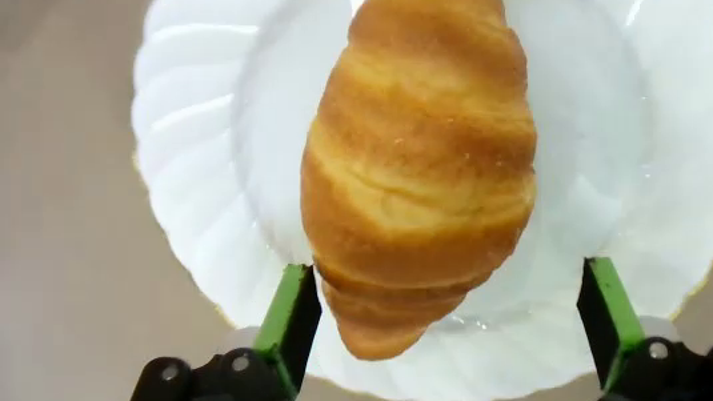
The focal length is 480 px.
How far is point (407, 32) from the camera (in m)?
0.116
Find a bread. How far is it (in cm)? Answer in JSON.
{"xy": [420, 132], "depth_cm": 11.6}
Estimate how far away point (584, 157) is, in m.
0.155
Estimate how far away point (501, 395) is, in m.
0.190
